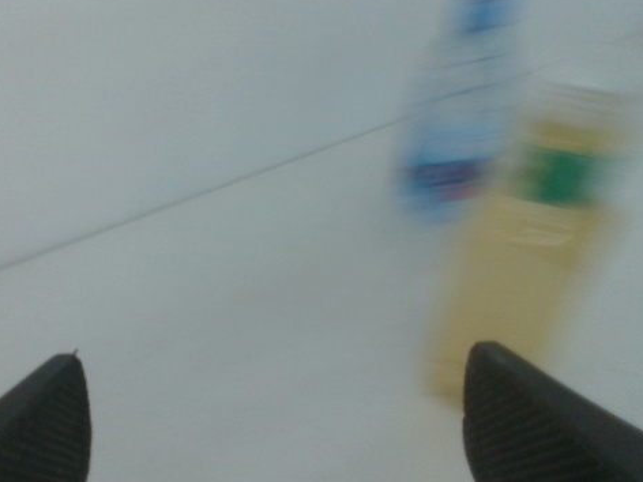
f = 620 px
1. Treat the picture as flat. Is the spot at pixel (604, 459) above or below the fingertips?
In the picture, the spot at pixel (604, 459) is below the fingertips.
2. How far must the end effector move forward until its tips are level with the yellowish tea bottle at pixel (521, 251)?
Around 18.7 cm forward.
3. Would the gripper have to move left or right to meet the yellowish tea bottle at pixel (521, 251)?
Right, as far as I can tell.
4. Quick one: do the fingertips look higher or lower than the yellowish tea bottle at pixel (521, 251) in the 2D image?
The fingertips are lower in the 2D image.
